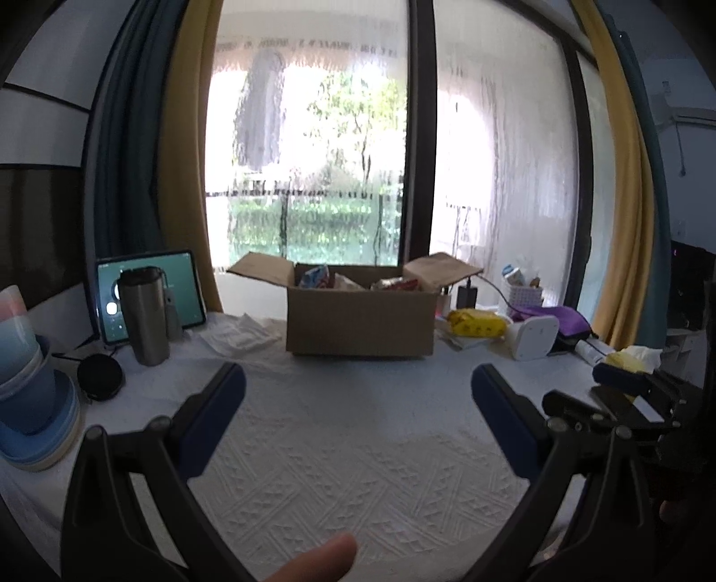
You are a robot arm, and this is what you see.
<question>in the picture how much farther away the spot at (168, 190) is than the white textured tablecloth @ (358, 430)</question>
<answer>6.0 inches</answer>
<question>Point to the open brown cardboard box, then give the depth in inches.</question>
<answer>(360, 320), 18.0 inches</answer>
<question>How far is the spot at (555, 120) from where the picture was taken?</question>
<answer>28.0 inches</answer>
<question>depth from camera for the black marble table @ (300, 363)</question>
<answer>I don't see any black marble table in this image.</answer>
